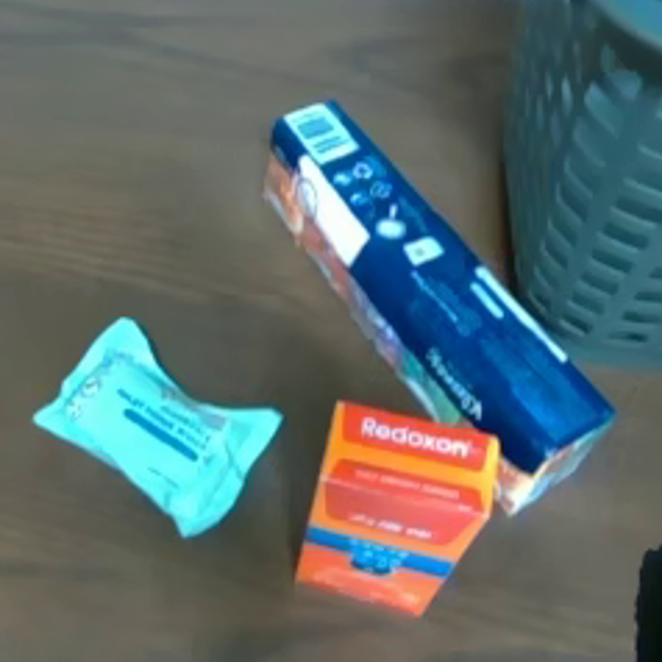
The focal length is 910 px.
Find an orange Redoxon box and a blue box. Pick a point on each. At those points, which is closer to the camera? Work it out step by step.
Orange Redoxon box: at (404, 493), depth: about 36.5 cm
Blue box: at (490, 376), depth: about 47.0 cm
Depths: 36.5 < 47.0
Answer: orange Redoxon box
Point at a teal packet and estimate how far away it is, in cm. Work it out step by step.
Position in the image: (182, 443)
Edge pixels: (81, 359), (242, 483)
Apparent size = sqrt((242 - 81)^2 + (483 - 359)^2) = 203 px
Actual size: about 11.9 cm
Depth = focal length * actual size / apparent size = 910 * 11.9 / 203 = 53.3 cm
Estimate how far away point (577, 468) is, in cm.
51.2
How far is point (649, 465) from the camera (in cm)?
51.5
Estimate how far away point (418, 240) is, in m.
0.524
